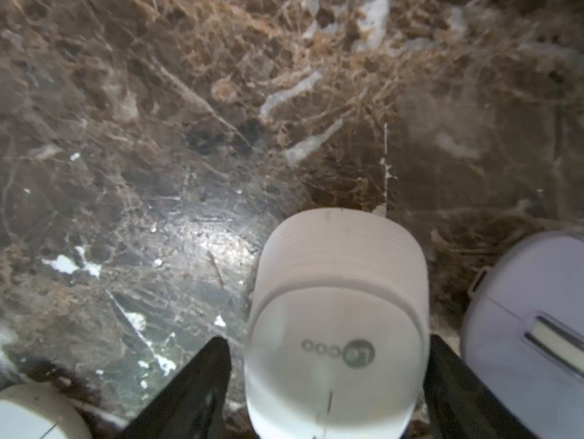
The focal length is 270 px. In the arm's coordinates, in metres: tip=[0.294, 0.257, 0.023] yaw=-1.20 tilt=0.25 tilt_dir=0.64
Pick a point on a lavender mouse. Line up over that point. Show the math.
Lavender mouse: at (582, 332)
Spot straight below the gripper: (326, 351)
Gap right in the image ~ 0.070 m
Gap up in the image ~ 0.022 m
Image right, in the arm's axes = (cos(yaw), sin(yaw)) = (cos(-1.20), sin(-1.20)) = (0.362, -0.932)
Image up, in the arm's axes = (-sin(yaw), cos(yaw)) = (0.932, 0.362)
Move = gap right * image right + gap up * image up = 0.070 * (0.362, -0.932) + 0.022 * (0.932, 0.362) = (0.046, -0.057) m
New position = tip + move = (0.294, 0.257) + (0.046, -0.057) = (0.340, 0.200) m
Distance to move = sqrt(0.046**2 + (-0.057)**2) = 0.073 m
Lined up to begin with (within 0.02 m)? 0.073 >= 0.02, so no
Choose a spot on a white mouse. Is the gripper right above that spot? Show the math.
White mouse: at (337, 311)
Spot straight below the gripper: (326, 351)
Gap right in the image ~ 0.005 m
Gap up in the image ~ 0.026 m
Image right, in the arm's axes = (cos(yaw), sin(yaw)) = (cos(-1.20), sin(-1.20)) = (0.362, -0.932)
Image up, in the arm's axes = (-sin(yaw), cos(yaw)) = (0.932, 0.362)
Move = gap right * image right + gap up * image up = 0.005 * (0.362, -0.932) + 0.026 * (0.932, 0.362) = (0.026, 0.005) m
New position = tip + move = (0.294, 0.257) + (0.026, 0.005) = (0.320, 0.262) m
Distance to move = sqrt(0.026**2 + 0.005**2) = 0.026 m
Lined up (within 0.02 m)? 0.026 >= 0.02, so no
